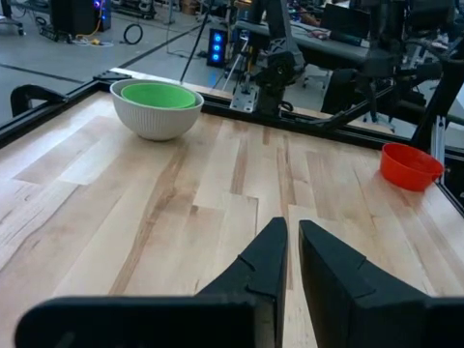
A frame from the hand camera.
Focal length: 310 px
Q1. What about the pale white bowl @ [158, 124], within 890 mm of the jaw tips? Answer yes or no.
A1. yes

